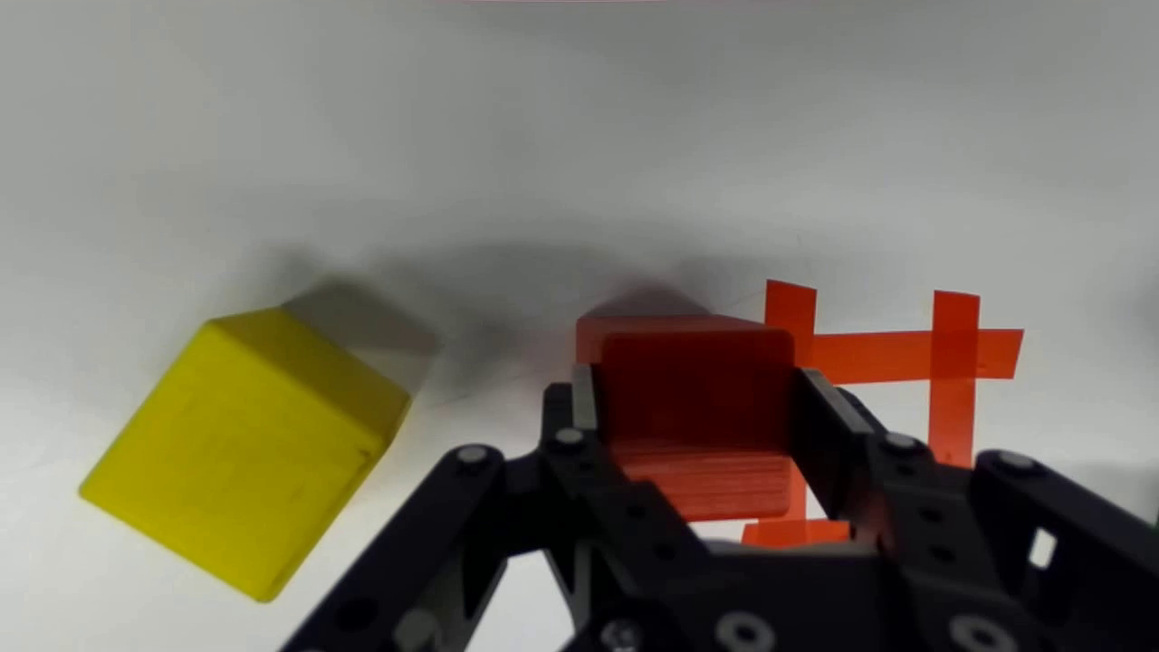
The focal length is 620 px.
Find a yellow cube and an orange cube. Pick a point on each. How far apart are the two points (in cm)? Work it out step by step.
Yellow cube: pixel (244, 452), depth ~ 14.0 cm
Orange cube: pixel (715, 489), depth ~ 15.9 cm
Gap in the image plane ~ 11.2 cm
Depth gap = 15.9 - 14.0 = 1.9 cm
Straight-line distance = sqrt(gap in the image plane**2 + depth gap**2) = sqrt(11.2**2 + 1.9**2) = 11.4 cm
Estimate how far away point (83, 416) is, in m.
0.18
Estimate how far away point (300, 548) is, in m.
0.14
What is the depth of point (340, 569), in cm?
19.6
